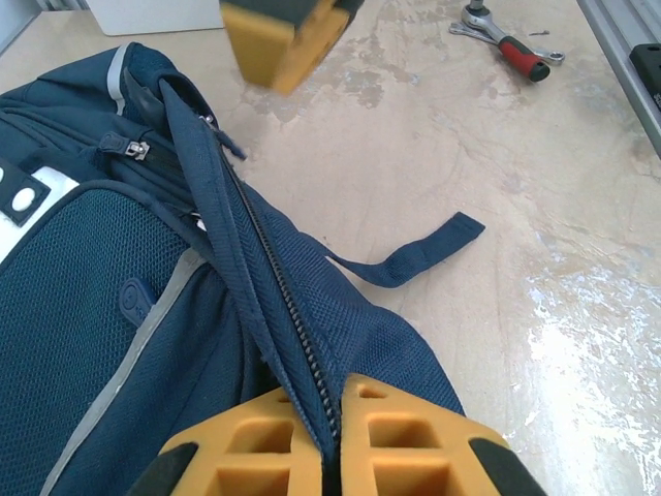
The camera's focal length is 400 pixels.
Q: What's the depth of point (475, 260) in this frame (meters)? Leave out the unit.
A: 0.289
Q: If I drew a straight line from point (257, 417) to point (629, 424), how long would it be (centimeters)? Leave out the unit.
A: 24.6
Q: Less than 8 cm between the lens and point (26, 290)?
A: No.
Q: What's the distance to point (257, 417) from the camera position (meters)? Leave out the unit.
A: 0.072
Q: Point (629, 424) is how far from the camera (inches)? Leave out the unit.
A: 8.8
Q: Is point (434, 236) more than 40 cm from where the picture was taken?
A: No.
